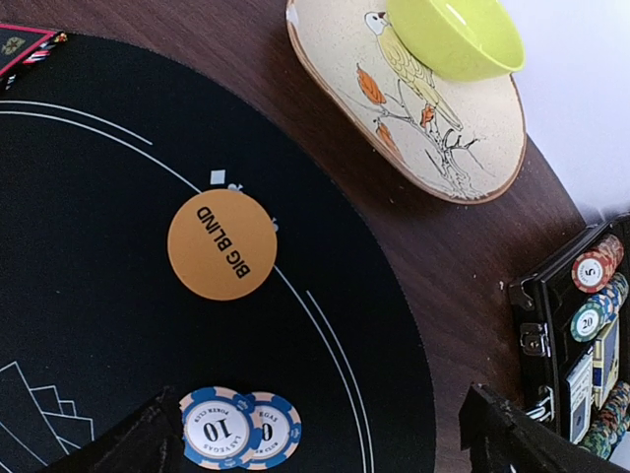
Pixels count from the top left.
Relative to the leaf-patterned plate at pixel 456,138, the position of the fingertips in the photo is lower.
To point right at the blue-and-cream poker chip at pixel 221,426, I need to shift 44 millimeters to the left and 39 millimeters down.
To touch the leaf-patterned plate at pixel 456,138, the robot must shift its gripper 90 millimeters to the right, 63 millimeters up and 153 millimeters forward.
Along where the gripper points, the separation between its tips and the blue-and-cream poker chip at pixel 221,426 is 17 millimeters.
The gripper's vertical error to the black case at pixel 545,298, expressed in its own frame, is 29 millimeters down.
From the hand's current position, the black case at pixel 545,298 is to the right.
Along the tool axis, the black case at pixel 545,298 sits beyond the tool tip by 94 millimeters.
